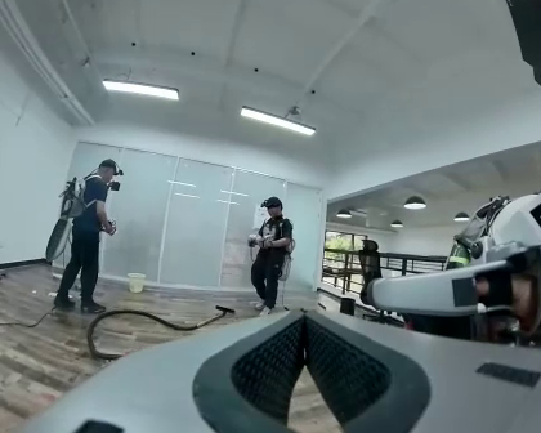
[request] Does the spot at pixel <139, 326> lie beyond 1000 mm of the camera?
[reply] yes
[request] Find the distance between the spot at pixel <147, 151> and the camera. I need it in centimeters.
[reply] 358.6 cm
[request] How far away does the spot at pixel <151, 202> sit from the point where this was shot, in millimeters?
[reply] 3579 mm
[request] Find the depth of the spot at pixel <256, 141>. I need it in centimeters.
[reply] 426.1 cm
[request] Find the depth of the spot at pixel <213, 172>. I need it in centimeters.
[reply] 395.0 cm
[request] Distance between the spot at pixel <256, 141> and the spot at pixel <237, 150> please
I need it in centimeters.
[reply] 49.9 cm
